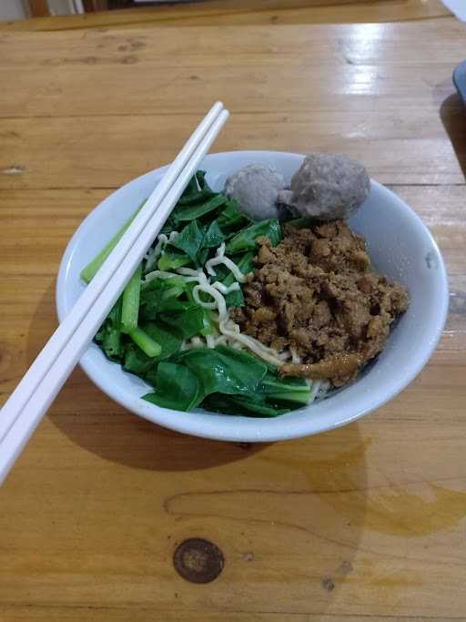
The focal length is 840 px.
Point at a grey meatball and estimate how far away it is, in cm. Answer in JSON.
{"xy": [327, 187], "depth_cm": 40.2}
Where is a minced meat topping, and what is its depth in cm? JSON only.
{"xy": [320, 300], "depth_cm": 39.9}
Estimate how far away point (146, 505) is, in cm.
37.0
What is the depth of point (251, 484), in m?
0.377
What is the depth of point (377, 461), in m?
0.384
